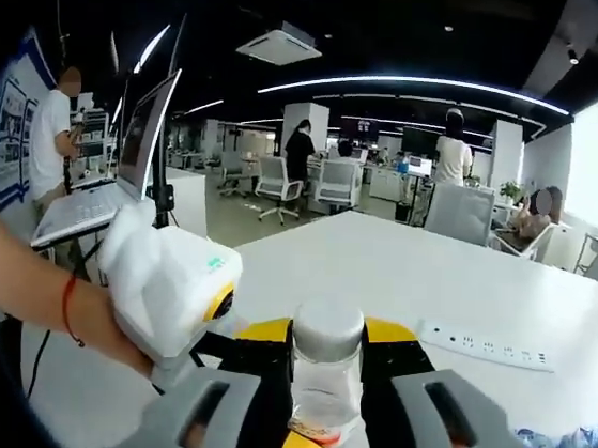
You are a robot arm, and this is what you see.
Tell me how far into the scene the point at 269,142 sits, measured from the camera. In m, please. Roughly is fine.
Answer:
5.2 meters.
Which lies at a shorter distance from the camera: the point at 260,206 or the point at 455,122?
Answer:
The point at 455,122.
Quick one: depth of the point at 291,269, in m? Roughly is fine.
Answer:
0.5 meters.
What's the camera's distance to the point at 308,35, in m? Roughly is fine.
Answer:
2.3 meters.
